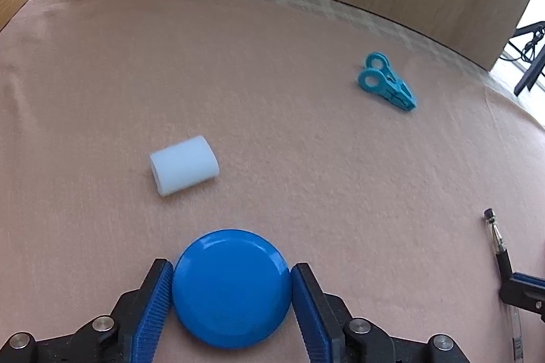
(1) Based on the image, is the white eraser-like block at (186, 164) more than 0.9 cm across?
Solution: yes
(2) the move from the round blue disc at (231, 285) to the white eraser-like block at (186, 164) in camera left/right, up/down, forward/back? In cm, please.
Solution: left by 2.1; up by 4.9; forward by 2.2
